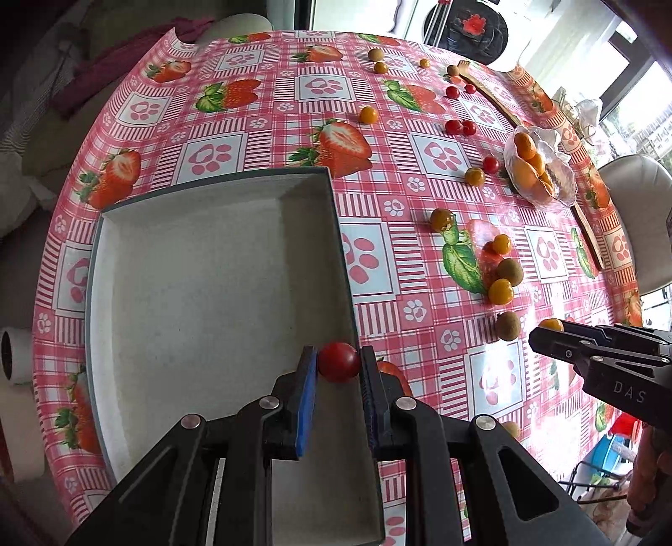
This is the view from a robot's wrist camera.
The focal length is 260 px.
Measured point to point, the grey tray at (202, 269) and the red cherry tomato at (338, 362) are 14 centimeters apart.
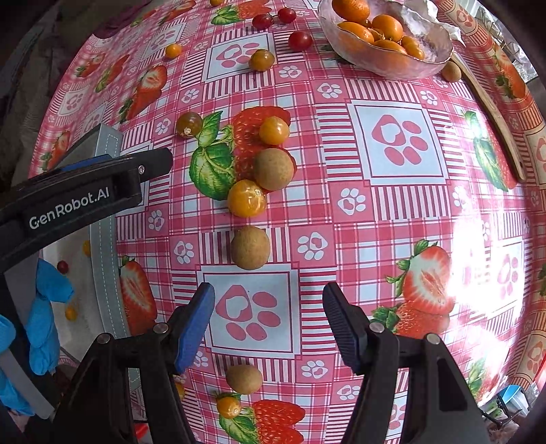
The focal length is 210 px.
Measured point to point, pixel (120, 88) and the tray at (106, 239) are 23 centimeters apart.
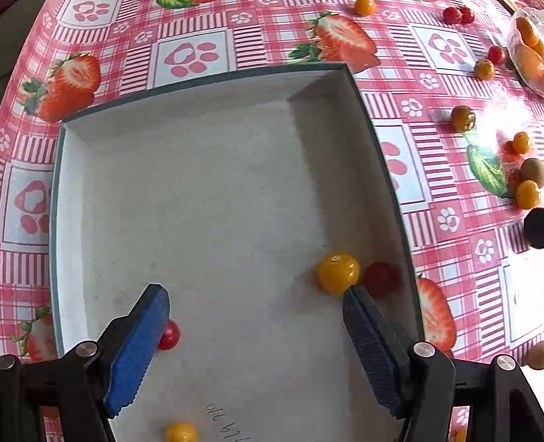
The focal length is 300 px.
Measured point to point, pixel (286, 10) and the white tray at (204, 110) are 15 centimeters apart.
